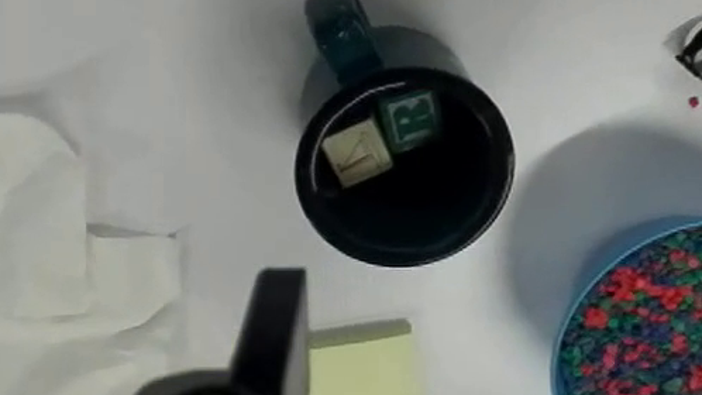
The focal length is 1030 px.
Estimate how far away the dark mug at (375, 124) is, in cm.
47.8
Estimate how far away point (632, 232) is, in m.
0.61
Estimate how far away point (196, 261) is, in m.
0.60
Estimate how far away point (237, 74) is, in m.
0.56
